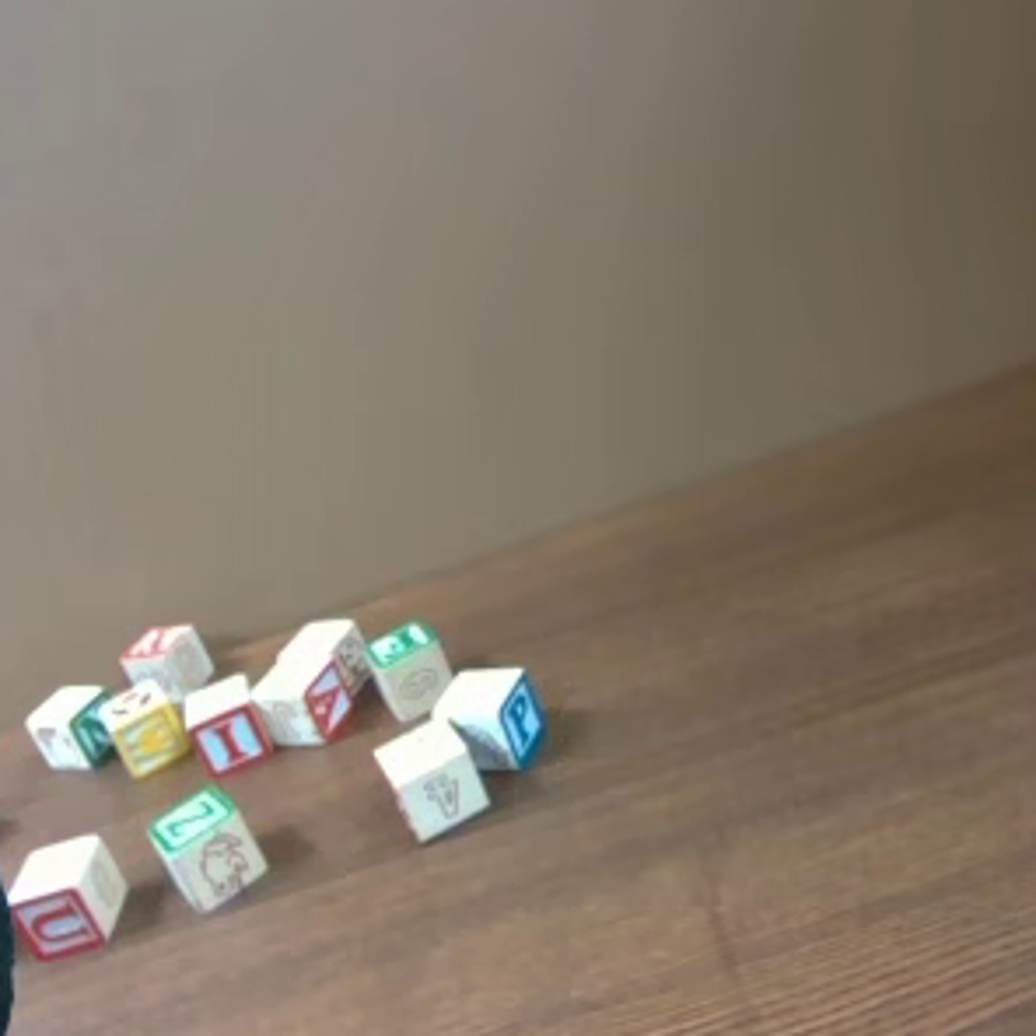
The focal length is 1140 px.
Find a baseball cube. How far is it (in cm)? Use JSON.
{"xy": [201, 838], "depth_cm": 42.7}
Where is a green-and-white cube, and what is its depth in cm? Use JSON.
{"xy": [404, 652], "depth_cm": 50.3}
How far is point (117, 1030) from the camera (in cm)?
38.7
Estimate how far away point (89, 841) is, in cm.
44.3
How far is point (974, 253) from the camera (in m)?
0.63
